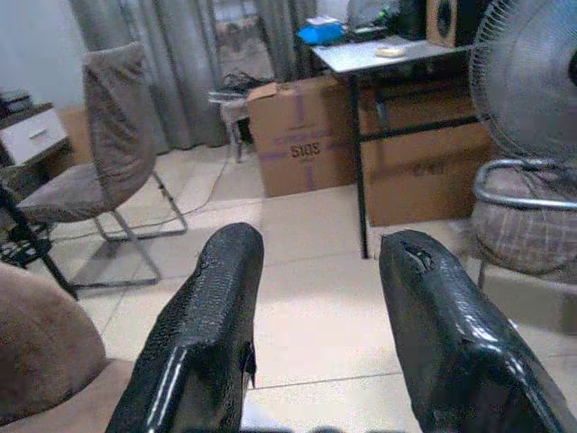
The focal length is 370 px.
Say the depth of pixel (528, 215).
76.7 cm
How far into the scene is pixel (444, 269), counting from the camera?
7.1 cm
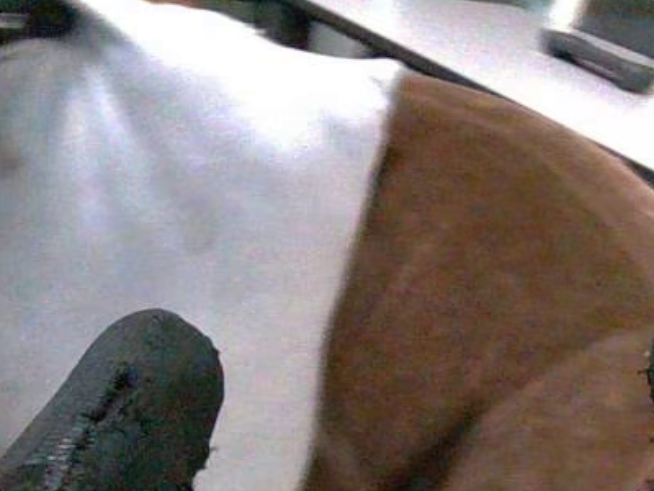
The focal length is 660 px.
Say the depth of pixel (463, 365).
54.8 cm
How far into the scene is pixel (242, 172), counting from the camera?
43.1 cm
